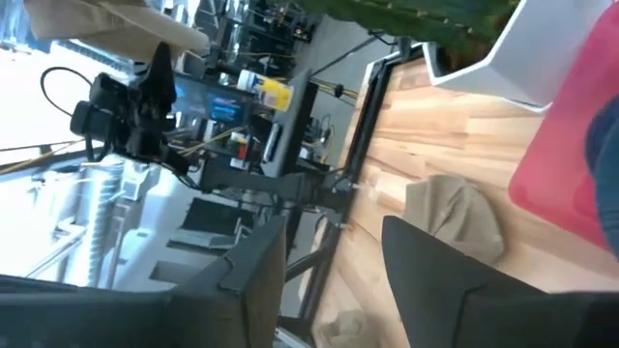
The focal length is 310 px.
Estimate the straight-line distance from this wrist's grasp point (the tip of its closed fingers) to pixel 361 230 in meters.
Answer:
0.633

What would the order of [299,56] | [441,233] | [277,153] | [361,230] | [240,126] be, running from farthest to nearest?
[299,56] → [240,126] → [277,153] → [361,230] → [441,233]

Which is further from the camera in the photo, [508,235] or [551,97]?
[508,235]

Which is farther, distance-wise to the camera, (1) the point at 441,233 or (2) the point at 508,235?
(1) the point at 441,233

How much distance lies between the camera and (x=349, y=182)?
81.0 centimetres

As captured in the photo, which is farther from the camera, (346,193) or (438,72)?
(346,193)

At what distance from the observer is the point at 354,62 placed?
383.1cm

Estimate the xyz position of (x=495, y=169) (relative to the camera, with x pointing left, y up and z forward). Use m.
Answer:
(-0.247, 0.009, 0.406)

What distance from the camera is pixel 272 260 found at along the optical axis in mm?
78

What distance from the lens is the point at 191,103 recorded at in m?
1.271

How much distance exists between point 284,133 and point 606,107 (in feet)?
3.335

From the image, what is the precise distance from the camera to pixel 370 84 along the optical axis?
837 millimetres

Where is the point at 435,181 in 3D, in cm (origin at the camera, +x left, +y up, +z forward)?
(-20.0, -0.7, 48.3)

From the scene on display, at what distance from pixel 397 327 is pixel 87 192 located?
5.045m

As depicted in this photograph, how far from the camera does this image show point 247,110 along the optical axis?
4.063 ft

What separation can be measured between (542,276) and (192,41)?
525 millimetres

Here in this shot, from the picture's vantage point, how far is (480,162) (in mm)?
436

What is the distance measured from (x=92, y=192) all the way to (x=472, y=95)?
16.979 ft

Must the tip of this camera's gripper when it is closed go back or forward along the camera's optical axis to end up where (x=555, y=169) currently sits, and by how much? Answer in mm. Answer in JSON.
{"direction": "forward", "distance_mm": 188}

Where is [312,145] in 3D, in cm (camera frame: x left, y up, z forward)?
(-9.3, 44.1, 446.1)

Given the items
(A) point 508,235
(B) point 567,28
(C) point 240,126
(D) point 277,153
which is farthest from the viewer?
(C) point 240,126

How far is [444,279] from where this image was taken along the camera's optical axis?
0.224ft

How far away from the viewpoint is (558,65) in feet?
0.949

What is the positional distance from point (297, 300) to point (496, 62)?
34.17 inches

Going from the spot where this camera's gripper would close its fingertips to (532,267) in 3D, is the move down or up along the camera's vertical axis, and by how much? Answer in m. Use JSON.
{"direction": "down", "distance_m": 0.078}

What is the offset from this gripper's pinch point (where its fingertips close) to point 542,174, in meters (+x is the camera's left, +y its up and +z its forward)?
(-0.215, 0.020, 0.188)

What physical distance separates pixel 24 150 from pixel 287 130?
3.012 metres
